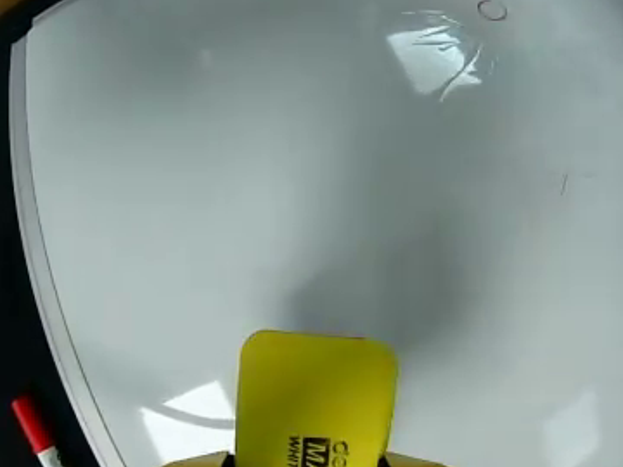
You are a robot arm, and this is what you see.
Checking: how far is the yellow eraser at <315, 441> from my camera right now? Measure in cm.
Roughly 8.7 centimeters from the viewpoint.
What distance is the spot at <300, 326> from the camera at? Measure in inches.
Looks like 7.1 inches.
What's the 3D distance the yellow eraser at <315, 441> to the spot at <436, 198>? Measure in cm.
Straight line: 15.3 centimeters.
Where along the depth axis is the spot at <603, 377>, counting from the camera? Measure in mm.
184 millimeters or so.
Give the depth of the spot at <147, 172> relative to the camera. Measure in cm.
It's about 19.2 centimeters away.
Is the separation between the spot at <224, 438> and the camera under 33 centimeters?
yes
